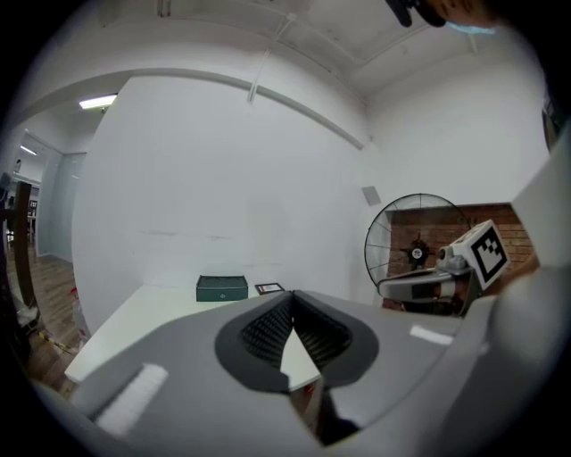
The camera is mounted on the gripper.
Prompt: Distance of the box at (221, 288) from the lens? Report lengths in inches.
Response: I'd estimate 20.9 in.

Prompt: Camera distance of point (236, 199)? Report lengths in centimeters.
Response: Looks like 69.5 cm.

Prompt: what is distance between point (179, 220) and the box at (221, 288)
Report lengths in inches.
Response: My estimate is 15.3 in.

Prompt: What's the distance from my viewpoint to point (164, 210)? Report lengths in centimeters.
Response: It's 51.9 cm away.

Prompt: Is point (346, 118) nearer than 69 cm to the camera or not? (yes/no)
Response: No.

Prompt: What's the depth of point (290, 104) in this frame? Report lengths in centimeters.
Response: About 85.3 cm from the camera.

